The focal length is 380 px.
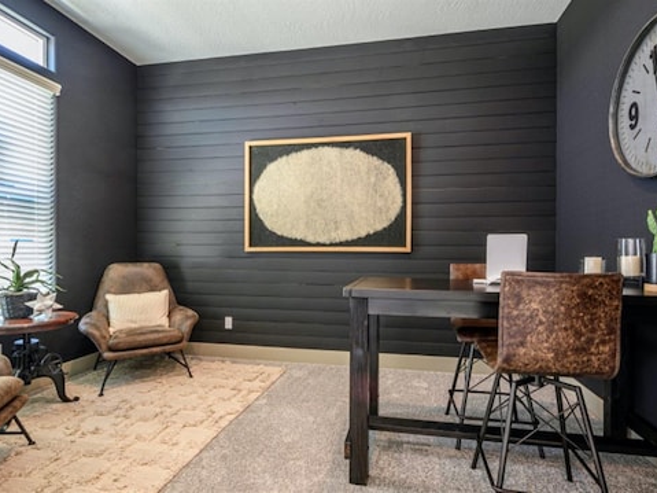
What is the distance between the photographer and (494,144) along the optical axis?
335cm

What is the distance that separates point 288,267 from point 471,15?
8.86 feet

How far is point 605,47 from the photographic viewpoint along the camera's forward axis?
2481 mm

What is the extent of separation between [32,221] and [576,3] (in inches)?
179

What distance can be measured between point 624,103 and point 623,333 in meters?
1.33

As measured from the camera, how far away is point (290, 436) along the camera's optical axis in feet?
7.44

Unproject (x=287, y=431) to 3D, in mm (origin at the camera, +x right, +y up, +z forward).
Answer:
(-255, -1140, 2315)

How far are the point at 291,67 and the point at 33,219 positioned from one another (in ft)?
8.59

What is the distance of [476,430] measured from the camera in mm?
1909

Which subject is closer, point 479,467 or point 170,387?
point 479,467

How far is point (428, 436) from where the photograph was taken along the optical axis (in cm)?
211

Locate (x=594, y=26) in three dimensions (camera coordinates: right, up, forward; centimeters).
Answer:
(182, 151, 261)

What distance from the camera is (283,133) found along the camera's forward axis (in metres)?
3.72

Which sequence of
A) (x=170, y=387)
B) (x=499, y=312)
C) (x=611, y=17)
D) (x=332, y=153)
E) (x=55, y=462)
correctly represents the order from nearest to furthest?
(x=499, y=312)
(x=55, y=462)
(x=611, y=17)
(x=170, y=387)
(x=332, y=153)

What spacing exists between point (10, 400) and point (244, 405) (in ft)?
4.40

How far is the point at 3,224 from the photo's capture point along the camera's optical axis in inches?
108

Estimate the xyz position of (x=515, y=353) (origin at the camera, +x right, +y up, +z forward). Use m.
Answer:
(0.80, -0.46, 1.62)

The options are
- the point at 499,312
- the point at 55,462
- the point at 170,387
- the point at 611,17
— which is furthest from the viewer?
the point at 170,387

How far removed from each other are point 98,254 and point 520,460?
3.72 metres

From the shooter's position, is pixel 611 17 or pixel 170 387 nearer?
pixel 611 17

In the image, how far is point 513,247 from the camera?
6.52 feet

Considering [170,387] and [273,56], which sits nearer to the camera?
[170,387]

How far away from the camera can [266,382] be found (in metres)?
3.13
